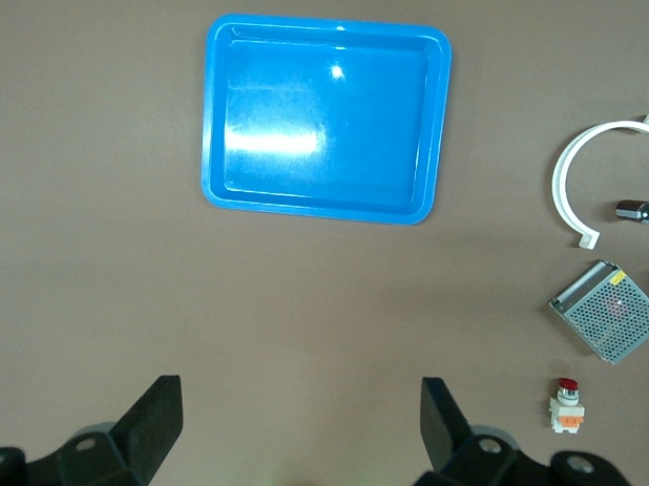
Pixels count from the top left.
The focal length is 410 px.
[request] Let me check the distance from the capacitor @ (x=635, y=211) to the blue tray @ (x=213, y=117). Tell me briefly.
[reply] Best guess: 59.4 centimetres.
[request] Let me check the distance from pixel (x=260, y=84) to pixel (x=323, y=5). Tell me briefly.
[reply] Best guess: 13.9 centimetres.
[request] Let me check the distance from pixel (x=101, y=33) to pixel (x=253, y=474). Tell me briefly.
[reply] Best guess: 74.0 centimetres.
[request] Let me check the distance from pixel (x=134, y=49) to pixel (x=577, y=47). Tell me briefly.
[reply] Best guess: 62.4 centimetres.
